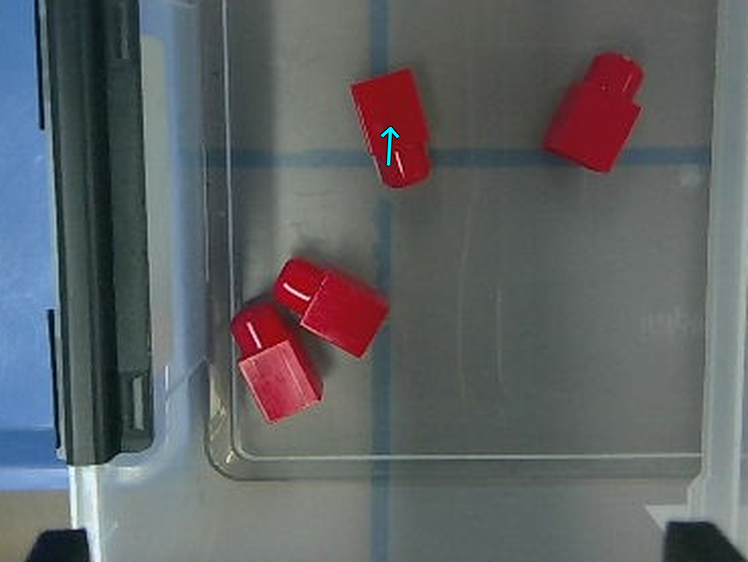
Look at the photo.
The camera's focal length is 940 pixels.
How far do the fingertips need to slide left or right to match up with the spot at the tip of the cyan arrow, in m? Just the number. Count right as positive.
0.031
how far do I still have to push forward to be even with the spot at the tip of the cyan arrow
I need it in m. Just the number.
0.316
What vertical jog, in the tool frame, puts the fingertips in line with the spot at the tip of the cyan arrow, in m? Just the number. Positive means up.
0.062
